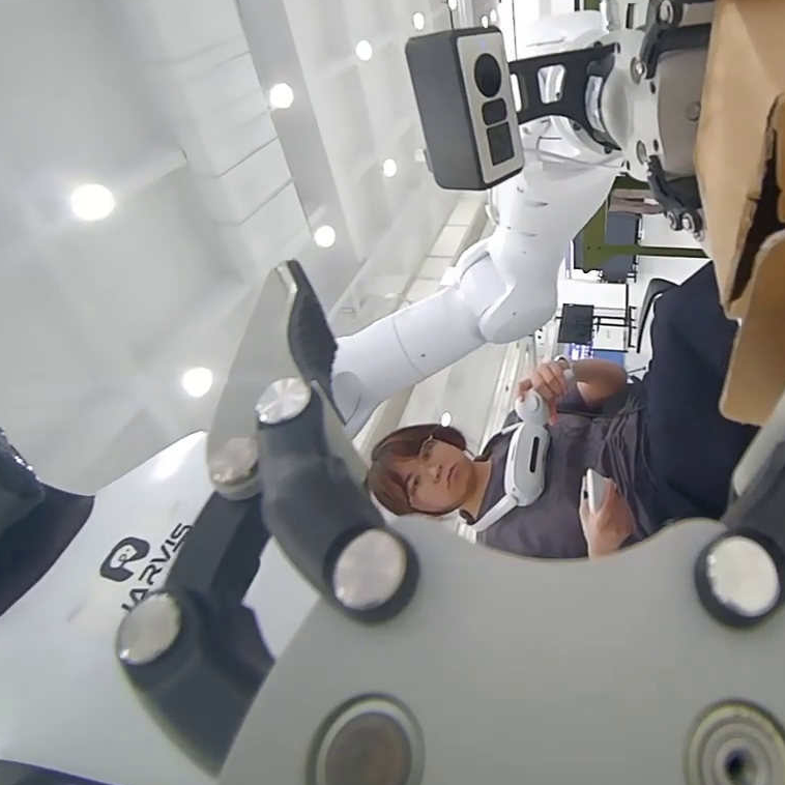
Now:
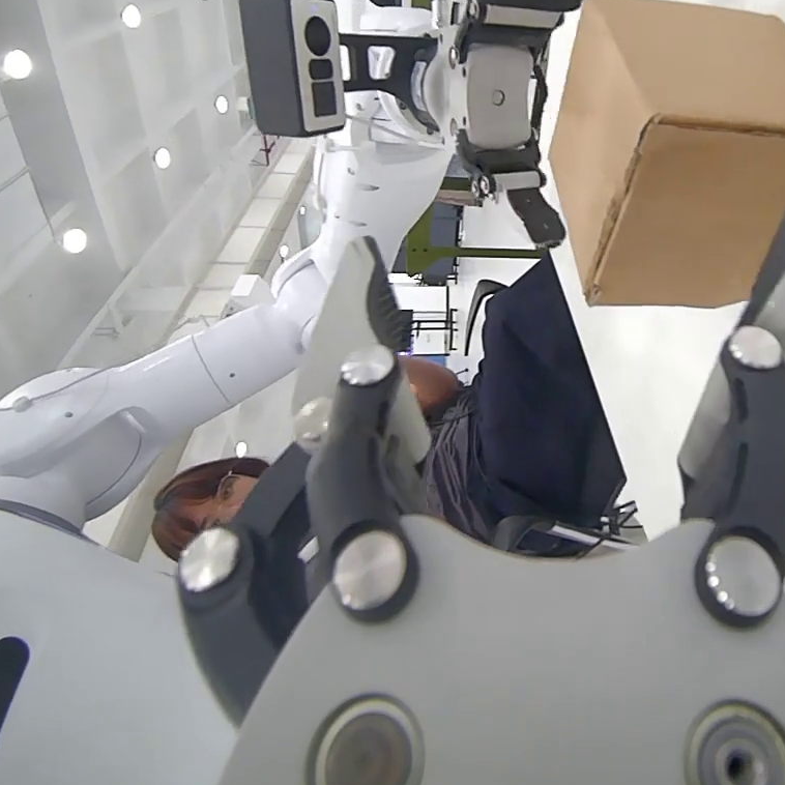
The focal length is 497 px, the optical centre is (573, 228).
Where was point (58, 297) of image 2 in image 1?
[314, 280]
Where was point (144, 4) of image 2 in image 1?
[373, 39]
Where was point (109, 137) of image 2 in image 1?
[350, 150]
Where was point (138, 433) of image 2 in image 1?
[356, 394]
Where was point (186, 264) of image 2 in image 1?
[407, 255]
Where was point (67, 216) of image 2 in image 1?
[321, 216]
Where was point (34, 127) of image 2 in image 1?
[297, 144]
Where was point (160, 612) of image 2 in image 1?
hidden
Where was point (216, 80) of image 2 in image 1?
hidden
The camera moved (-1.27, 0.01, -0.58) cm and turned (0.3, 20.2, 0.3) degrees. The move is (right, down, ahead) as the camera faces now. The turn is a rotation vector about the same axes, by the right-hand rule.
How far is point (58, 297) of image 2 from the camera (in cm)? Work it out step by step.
Same point in image 1: (314, 280)
Lens distortion: too large to triangulate
Depth ≈ 409.2 cm
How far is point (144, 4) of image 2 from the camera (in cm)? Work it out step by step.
Same point in image 1: (373, 39)
Lens distortion: too large to triangulate
Depth ≈ 486.0 cm
